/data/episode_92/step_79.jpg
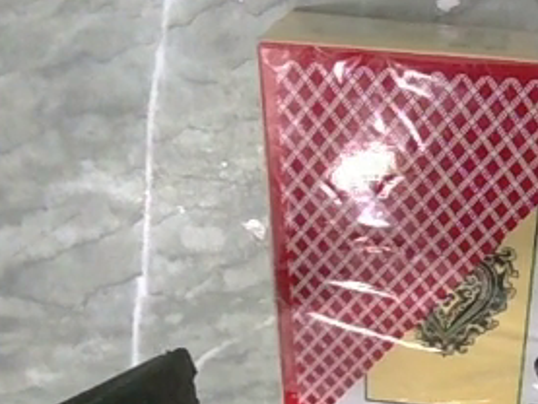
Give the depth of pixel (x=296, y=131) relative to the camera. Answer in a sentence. Pixel (x=296, y=131) sits 146 mm from the camera.
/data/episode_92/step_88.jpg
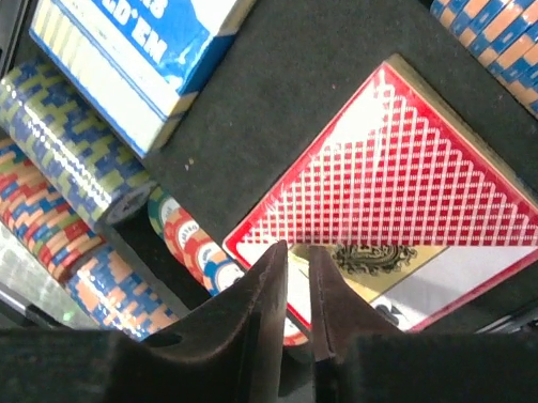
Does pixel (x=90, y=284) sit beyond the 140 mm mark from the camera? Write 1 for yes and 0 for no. 1
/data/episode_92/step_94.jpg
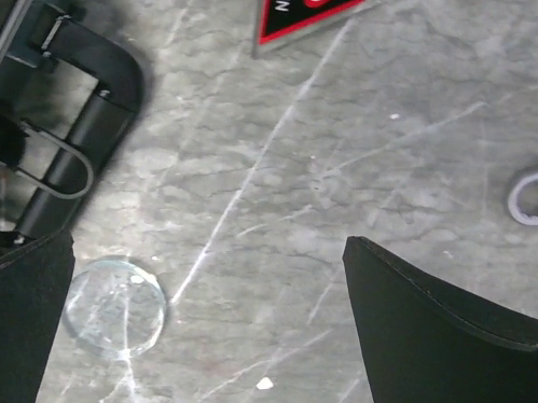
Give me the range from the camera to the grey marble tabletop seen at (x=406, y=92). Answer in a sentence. From the lens, the grey marble tabletop seen at (x=406, y=92) is about 254 mm away.
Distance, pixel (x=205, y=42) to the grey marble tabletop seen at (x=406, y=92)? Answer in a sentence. Going straight from pixel (x=205, y=42) to the grey marble tabletop seen at (x=406, y=92) covers 109 mm.
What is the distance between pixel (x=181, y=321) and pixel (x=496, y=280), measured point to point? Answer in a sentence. Taking depth into account, pixel (x=181, y=321) and pixel (x=496, y=280) are 189 mm apart.
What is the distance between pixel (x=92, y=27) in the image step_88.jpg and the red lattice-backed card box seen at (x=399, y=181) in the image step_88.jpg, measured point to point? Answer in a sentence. A string stretched from pixel (x=92, y=27) in the image step_88.jpg to the red lattice-backed card box seen at (x=399, y=181) in the image step_88.jpg would measure 116 mm.
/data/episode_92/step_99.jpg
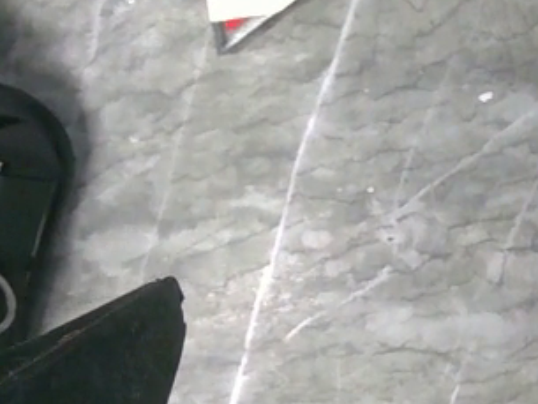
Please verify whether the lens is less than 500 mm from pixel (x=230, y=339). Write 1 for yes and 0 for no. 1
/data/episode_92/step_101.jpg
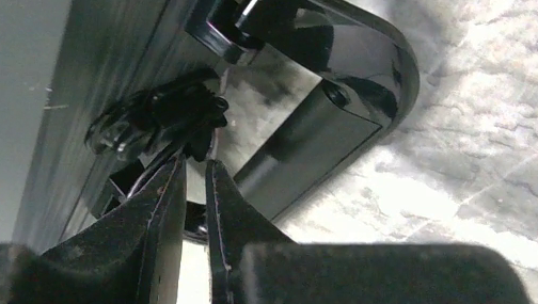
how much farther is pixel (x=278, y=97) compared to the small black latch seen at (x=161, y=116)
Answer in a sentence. In this image, pixel (x=278, y=97) is behind the small black latch seen at (x=161, y=116) by roughly 33 mm.
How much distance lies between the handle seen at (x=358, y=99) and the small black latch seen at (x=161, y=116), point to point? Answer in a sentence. distance from the handle seen at (x=358, y=99) to the small black latch seen at (x=161, y=116) is roughly 61 mm
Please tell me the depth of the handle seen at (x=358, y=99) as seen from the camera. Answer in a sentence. The handle seen at (x=358, y=99) has a depth from the camera of 133 mm.
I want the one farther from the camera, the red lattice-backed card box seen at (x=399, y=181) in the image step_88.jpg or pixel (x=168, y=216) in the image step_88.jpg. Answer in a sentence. Seen from the camera, of the red lattice-backed card box seen at (x=399, y=181) in the image step_88.jpg and pixel (x=168, y=216) in the image step_88.jpg the further one is pixel (x=168, y=216) in the image step_88.jpg.
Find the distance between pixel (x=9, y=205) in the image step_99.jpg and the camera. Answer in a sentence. Pixel (x=9, y=205) in the image step_99.jpg sits 258 mm from the camera.
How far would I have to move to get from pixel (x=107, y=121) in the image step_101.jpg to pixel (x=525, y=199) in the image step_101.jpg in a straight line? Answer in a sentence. The Euclidean distance from pixel (x=107, y=121) in the image step_101.jpg to pixel (x=525, y=199) in the image step_101.jpg measures 122 mm.
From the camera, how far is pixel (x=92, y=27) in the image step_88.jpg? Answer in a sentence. From where the picture was taken, pixel (x=92, y=27) in the image step_88.jpg is about 162 mm away.
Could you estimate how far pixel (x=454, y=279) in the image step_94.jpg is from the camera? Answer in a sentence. The z-distance from the camera to pixel (x=454, y=279) in the image step_94.jpg is 287 mm.
